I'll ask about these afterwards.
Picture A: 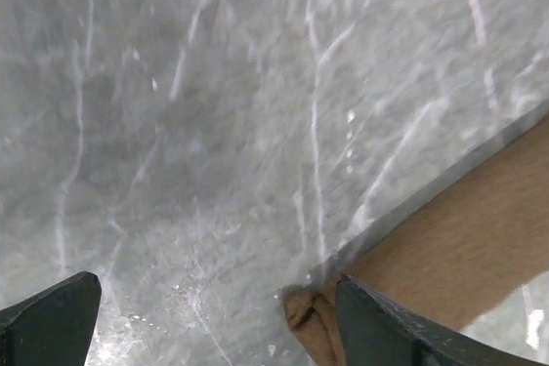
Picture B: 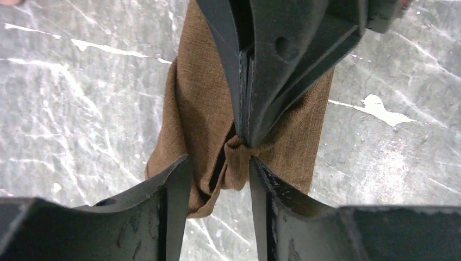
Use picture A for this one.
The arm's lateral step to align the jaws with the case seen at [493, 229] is 16.2 cm right.
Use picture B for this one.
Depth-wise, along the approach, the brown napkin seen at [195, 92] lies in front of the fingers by 6.8 cm.
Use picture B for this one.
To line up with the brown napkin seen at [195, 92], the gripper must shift left.
